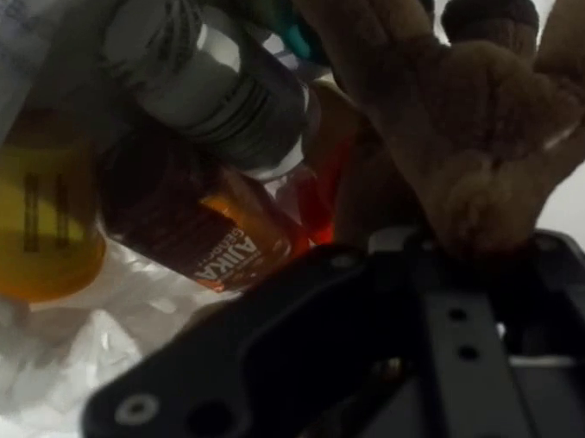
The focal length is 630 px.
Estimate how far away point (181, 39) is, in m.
0.203
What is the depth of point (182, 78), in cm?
20.8
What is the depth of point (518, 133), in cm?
12.3
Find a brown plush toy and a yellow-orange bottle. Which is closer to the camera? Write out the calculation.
Brown plush toy: pixel (490, 109), depth ~ 12.4 cm
Yellow-orange bottle: pixel (29, 242), depth ~ 21.6 cm
Depths: 12.4 < 21.6
Closer to the camera: brown plush toy
